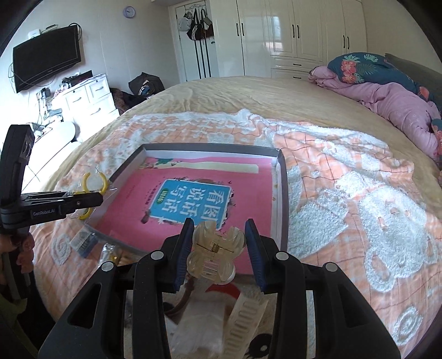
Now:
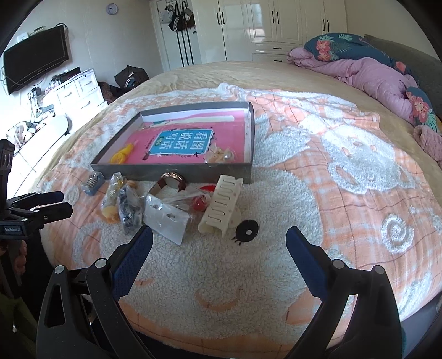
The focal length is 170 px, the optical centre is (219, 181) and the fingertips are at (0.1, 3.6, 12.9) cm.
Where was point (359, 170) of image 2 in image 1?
[393, 252]
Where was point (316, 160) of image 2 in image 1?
[353, 249]
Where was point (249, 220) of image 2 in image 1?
[265, 334]
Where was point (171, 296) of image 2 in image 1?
out of view
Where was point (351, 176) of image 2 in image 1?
[384, 267]
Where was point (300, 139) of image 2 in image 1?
[337, 212]
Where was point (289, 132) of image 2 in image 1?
[326, 200]
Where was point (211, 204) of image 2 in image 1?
[225, 335]
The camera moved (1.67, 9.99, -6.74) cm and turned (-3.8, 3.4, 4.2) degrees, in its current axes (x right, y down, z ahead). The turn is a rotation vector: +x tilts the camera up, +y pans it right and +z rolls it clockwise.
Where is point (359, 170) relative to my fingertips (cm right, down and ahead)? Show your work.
Match in image 1: (393, 252)
Lens distortion: too large to triangulate
Estimated depth ~ 22.3 cm
Right of the camera ~ 24.7 cm
Down from the camera ~ -2.0 cm
Offset = (right, down, depth) - fingertips = (24.7, -2.0, 22.3) - (0.1, 3.6, 12.9) = (24.6, -5.6, 9.4) cm
Between the fingers? no
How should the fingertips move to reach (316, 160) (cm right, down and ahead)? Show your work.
Match in image 1: (353, 249)
Lens distortion: too large to triangulate
Estimated depth ~ 24.2 cm
Right of the camera ~ 15.7 cm
Down from the camera ~ -3.5 cm
Offset = (right, down, depth) - fingertips = (15.7, -3.5, 24.2) - (0.1, 3.6, 12.9) = (15.6, -7.1, 11.3) cm
Between the fingers? no
